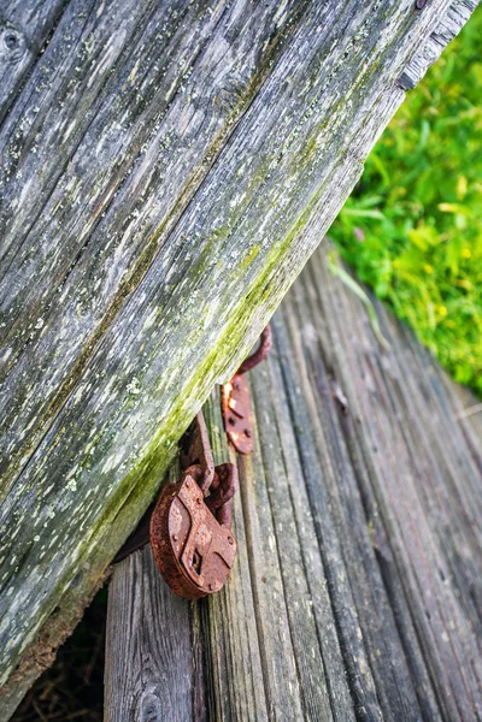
Operator: Camera distance of the corroded metal bracket near (242, 400) in inches? A rough figure will do.
Robot: 26
